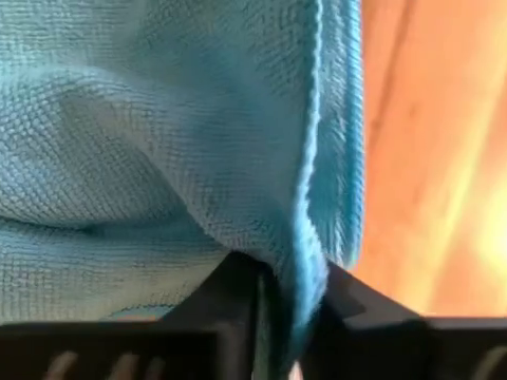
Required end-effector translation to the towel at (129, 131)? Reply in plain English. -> In the tool frame, the towel is offset from the fingertips by 4.2 centimeters to the left, 3.7 centimeters up and 0.2 centimeters forward.
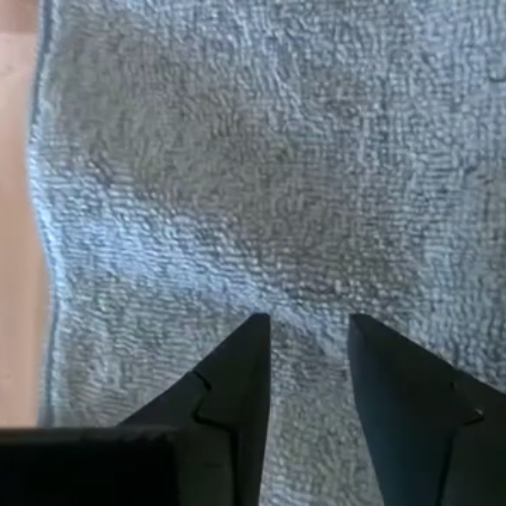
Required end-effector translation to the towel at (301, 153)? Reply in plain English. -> In the tool frame, the towel is offset from the fingertips by 0.3 centimeters to the left, 3.9 centimeters up and 3.5 centimeters forward.
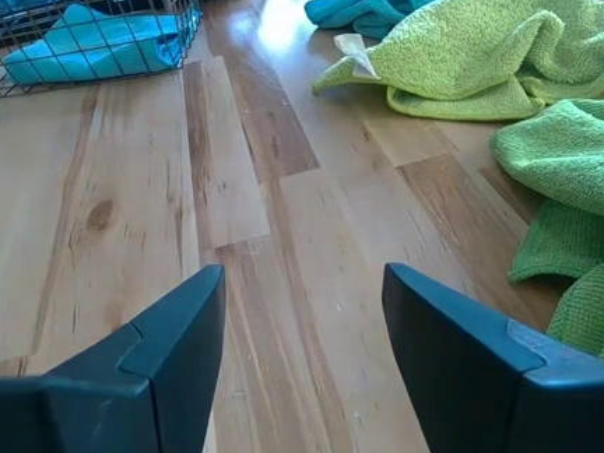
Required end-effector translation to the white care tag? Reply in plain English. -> In the tool frame, the white care tag is offset from the fingertips by 6.0 centimeters to the right, 3.1 centimeters up and 25.0 centimeters forward.
